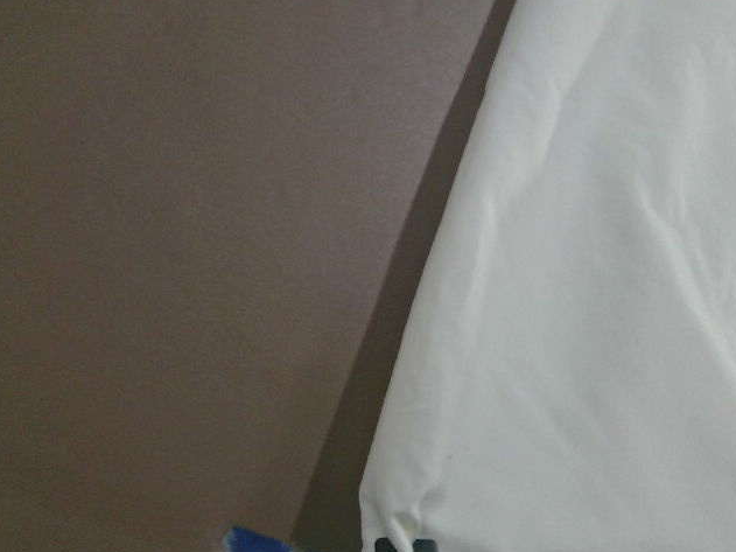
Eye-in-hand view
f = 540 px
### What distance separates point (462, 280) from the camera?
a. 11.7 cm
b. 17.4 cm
b

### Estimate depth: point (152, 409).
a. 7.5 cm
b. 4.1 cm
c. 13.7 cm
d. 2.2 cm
c

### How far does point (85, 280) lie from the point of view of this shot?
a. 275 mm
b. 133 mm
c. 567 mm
b

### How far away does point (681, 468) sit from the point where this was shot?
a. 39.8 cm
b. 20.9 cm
b

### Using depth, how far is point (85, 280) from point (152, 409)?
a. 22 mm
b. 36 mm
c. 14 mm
b

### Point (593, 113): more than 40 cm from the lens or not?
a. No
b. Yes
a

